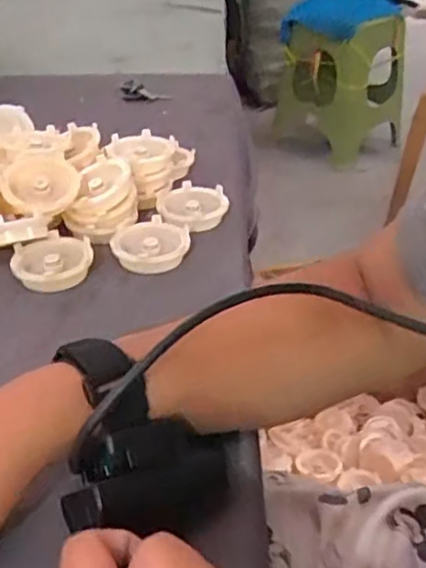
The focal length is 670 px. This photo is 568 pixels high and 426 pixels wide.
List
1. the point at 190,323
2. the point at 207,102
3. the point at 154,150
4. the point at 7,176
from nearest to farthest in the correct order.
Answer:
the point at 190,323, the point at 7,176, the point at 154,150, the point at 207,102

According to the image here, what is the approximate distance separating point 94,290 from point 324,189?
163.7 cm

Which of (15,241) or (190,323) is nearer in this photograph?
(190,323)

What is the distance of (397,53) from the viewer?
2178 millimetres

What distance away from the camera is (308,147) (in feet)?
8.15

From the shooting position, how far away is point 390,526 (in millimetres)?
453

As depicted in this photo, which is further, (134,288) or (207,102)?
(207,102)

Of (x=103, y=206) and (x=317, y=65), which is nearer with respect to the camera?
(x=103, y=206)

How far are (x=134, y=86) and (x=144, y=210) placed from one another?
0.32 metres

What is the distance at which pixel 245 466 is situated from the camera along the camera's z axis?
350mm

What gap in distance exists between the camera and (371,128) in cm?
220.7

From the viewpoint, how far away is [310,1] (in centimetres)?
204.9

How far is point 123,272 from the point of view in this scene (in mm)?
490

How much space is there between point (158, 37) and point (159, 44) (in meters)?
0.02

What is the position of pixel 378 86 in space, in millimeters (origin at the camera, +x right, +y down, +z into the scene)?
(532, -642, 2193)

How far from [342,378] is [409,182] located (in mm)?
1334

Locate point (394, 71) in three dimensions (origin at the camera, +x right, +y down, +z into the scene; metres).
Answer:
(0.593, -0.698, 2.225)

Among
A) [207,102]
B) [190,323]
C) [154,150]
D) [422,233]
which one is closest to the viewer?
[190,323]

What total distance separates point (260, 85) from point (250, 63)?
0.291 ft

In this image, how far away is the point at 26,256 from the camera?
490mm

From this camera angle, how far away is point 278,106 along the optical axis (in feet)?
8.07

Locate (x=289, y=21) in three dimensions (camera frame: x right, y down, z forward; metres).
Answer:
(0.236, -0.816, 2.066)

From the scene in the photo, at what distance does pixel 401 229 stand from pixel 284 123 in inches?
88.50
